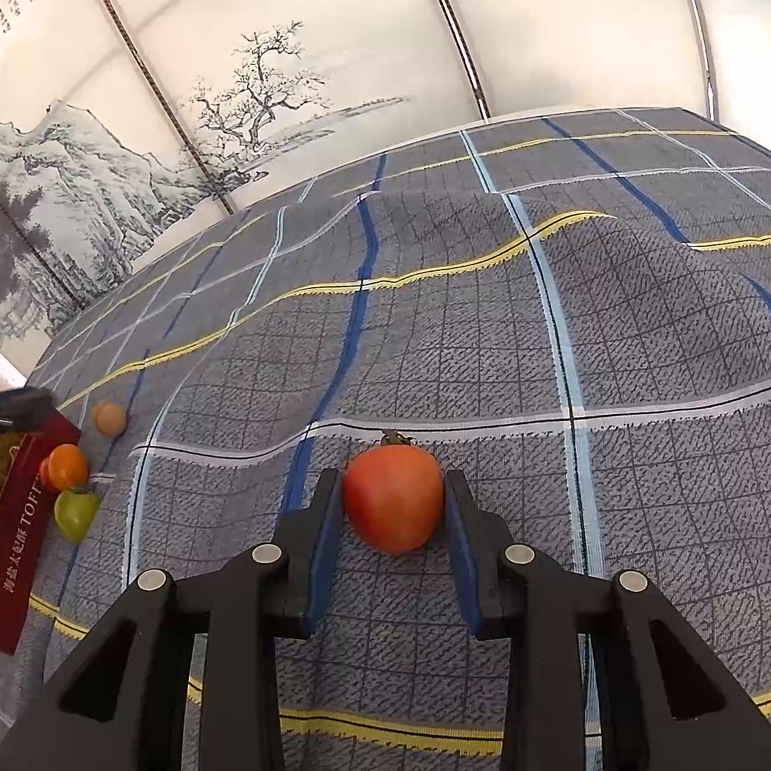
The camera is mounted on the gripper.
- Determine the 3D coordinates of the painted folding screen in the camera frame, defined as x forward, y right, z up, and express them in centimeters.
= [46.7, -20.8, 48.9]
